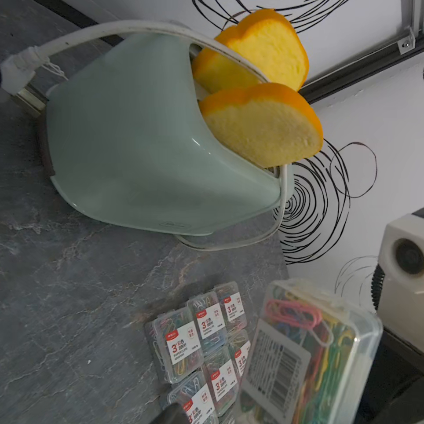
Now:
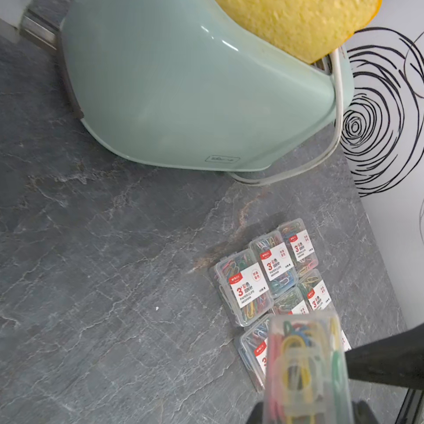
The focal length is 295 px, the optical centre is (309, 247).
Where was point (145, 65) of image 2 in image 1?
[136, 153]
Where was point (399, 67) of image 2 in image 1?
[326, 166]
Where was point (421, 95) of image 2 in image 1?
[341, 191]
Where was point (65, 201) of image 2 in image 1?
[16, 248]
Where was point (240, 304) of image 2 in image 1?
[173, 360]
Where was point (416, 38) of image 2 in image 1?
[339, 149]
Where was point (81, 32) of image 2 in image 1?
[73, 109]
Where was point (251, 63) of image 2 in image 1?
[224, 167]
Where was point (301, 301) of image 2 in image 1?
[228, 360]
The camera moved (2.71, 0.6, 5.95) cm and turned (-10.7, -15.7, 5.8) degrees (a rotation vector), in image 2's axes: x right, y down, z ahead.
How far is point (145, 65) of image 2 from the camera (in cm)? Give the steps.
Match in image 1: (136, 153)
Lens distortion: small, but non-square pixels can throw off triangulation
Estimated depth ≈ 19.5 cm
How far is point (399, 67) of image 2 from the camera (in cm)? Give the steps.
Match in image 1: (326, 166)
Lens distortion: small, but non-square pixels can throw off triangulation
Estimated depth ≈ 59.6 cm
